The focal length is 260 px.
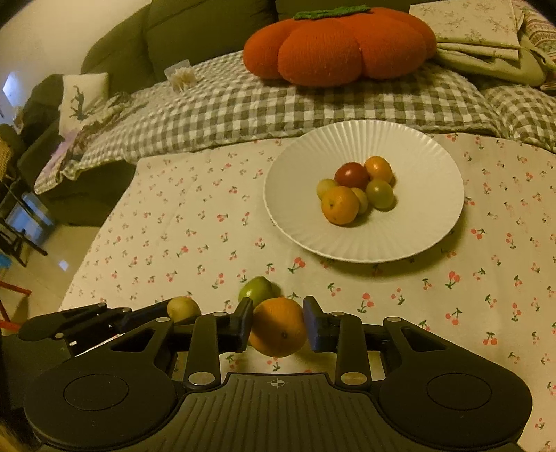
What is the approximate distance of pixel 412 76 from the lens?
325mm

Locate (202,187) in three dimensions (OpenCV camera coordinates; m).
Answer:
(-0.115, -0.081, 0.375)

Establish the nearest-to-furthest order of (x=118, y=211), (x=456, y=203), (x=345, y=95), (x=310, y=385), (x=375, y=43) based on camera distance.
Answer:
(x=310, y=385) → (x=456, y=203) → (x=375, y=43) → (x=345, y=95) → (x=118, y=211)

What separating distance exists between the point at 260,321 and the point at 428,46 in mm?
462

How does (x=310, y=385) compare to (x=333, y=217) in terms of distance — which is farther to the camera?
(x=333, y=217)

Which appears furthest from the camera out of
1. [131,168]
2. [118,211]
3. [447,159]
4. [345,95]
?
[131,168]

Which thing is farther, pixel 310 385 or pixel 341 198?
pixel 341 198

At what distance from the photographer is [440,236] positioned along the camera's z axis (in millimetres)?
182

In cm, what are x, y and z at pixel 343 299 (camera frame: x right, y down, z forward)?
(5.7, 5.2, 21.9)

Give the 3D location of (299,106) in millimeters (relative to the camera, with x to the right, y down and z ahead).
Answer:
(32, -207, 361)

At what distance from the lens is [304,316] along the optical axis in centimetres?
12.8

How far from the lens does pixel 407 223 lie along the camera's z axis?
226mm

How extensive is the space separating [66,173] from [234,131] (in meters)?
0.685

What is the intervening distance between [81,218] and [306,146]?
119.3 centimetres

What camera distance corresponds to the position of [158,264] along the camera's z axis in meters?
0.307

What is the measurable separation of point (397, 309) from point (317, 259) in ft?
0.298

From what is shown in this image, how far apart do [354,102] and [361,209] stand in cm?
19.9

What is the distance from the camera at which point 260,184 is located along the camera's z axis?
1.072 feet

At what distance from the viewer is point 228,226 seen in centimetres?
31.0

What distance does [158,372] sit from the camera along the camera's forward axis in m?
0.056

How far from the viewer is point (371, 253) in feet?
0.649

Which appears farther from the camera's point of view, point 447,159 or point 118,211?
point 118,211

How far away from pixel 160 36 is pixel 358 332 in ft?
3.903
